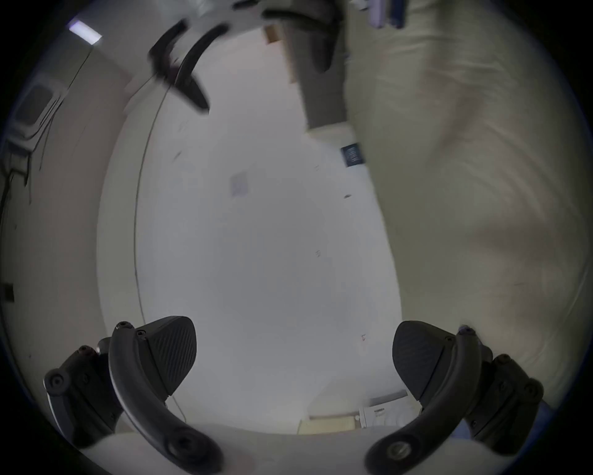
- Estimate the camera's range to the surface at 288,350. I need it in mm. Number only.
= 1107
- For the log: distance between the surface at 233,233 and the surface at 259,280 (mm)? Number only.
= 409
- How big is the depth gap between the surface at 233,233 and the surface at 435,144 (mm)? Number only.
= 959
